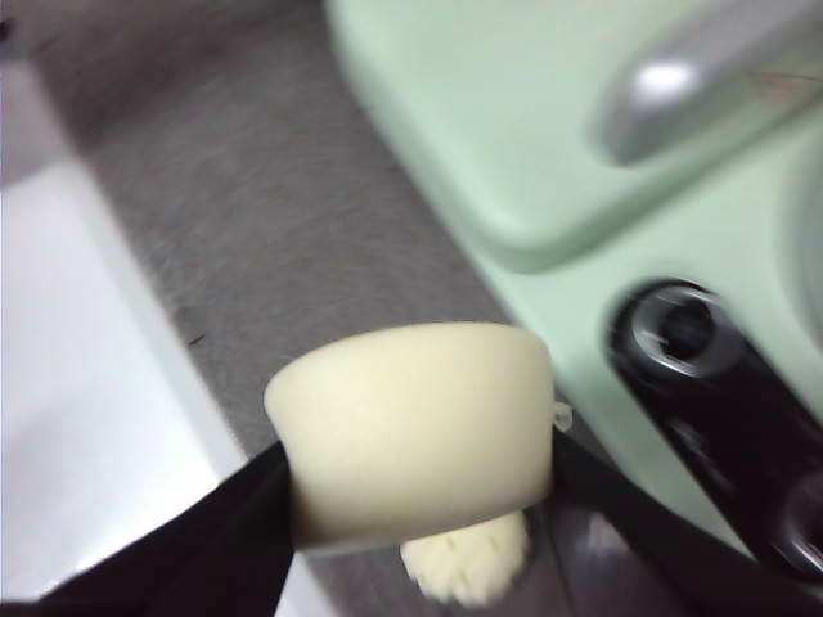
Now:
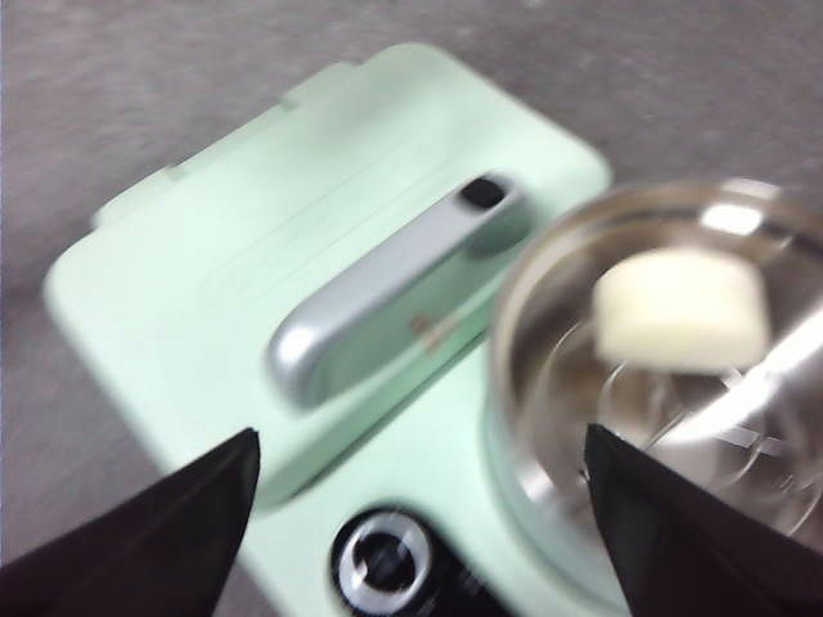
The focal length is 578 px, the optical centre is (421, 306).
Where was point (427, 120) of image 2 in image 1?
out of view
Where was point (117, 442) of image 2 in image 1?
[349, 194]
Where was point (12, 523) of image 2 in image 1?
[252, 259]
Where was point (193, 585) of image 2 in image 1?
on the gripper
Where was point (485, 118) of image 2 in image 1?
out of view
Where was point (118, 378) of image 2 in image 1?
[406, 108]
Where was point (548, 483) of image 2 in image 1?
out of view
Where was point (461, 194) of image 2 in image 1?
out of view
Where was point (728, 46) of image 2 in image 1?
out of view
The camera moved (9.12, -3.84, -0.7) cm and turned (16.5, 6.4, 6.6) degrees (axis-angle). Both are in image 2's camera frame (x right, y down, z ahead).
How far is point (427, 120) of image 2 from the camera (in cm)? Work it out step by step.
Same point in image 1: out of view, so can't triangulate
Estimated depth ≈ 31.0 cm
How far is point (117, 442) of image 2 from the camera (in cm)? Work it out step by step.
Same point in image 1: (349, 194)
Lens distortion: small
Without the rotation = (349, 194) rotated by (-16.5, -6.4, -6.6) degrees = (280, 374)
Shift in x = 280 − 117 = 163 px
Pixels from centre = 280 − 421 = -141 px
Depth = (focal length × move right − pixels from centre × move ahead) ÷ shift = (578 × 9.12 − (-141) × (-0.7)) ÷ 163 = (5271.36 − 98.7) ÷ 163 = 5172.66 ÷ 163 = 31.7 cm
